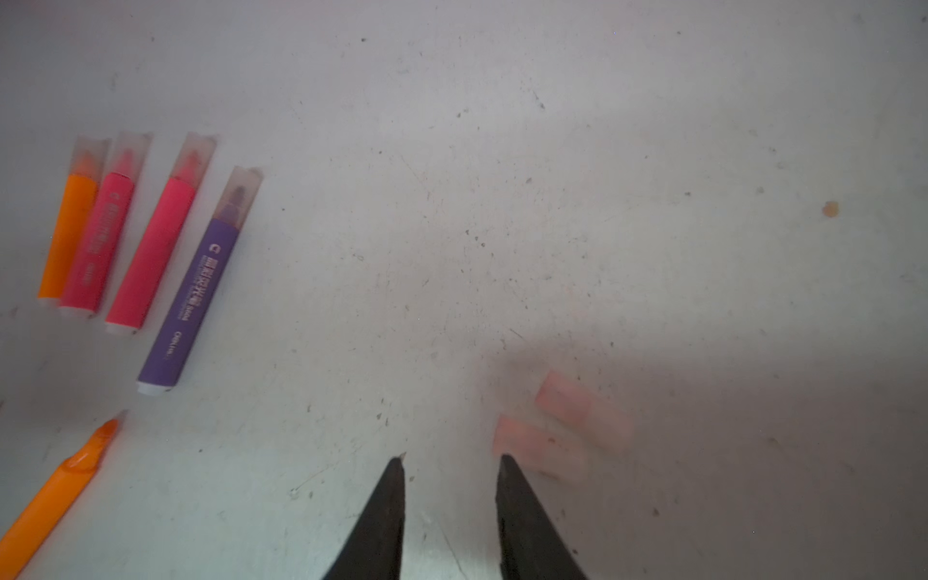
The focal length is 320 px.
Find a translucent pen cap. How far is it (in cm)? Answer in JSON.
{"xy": [239, 192], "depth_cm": 21.7}
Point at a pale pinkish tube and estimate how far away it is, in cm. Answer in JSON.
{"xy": [575, 405], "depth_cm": 14.7}
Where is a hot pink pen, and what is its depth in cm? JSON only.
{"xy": [127, 315], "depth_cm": 20.0}
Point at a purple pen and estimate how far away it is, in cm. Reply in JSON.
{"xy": [159, 375], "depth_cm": 18.1}
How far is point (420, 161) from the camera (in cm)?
20.5
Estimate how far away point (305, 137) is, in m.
0.230
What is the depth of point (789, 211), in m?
0.154
